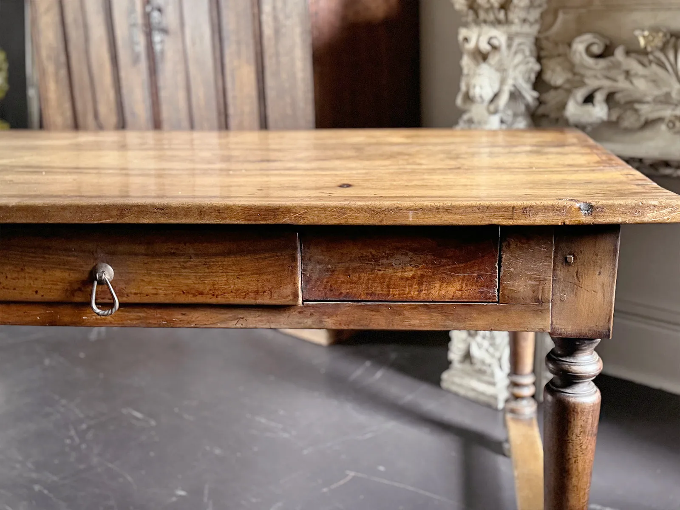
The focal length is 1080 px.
**Question:** Okay, and how long is the drawer front at (400, 264)?
**Answer:** Around 0.23m.

**Question:** What size is the metal ring pull at (102, 279) along its longest edge?
**Answer:** Around 0.07m.

**Question:** The drawer front at (400, 264) from the metal ring pull at (102, 279), distance?
**Answer:** Around 0.36m.

